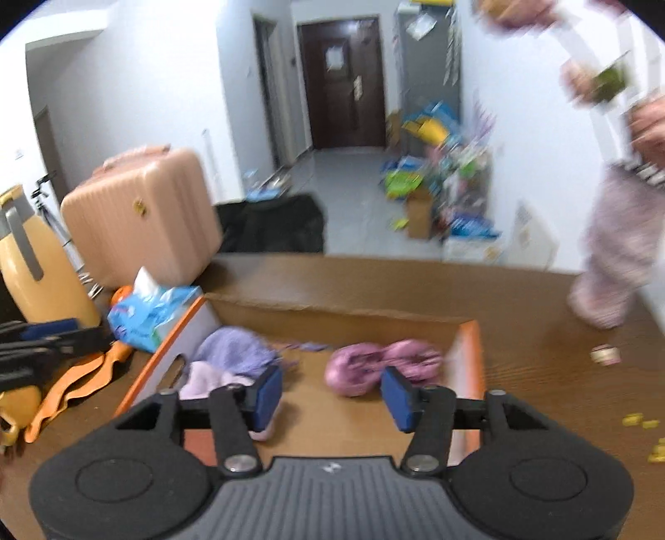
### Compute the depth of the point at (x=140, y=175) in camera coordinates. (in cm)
The camera sees the point at (x=140, y=175) at a depth of 36.2 centimetres.

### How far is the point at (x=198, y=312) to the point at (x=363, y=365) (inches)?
The segment joining the point at (x=198, y=312) and the point at (x=363, y=365) has a length of 8.4 inches.

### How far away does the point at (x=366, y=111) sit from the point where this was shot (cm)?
In camera coordinates, the point at (x=366, y=111) has a depth of 375.7 centimetres.

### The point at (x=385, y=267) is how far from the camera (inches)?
The point at (x=385, y=267) appears at a camera distance of 20.1 inches.

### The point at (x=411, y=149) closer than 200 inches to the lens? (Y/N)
Y

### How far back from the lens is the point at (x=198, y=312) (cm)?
The estimated depth of the point at (x=198, y=312) from the camera is 36.4 centimetres.

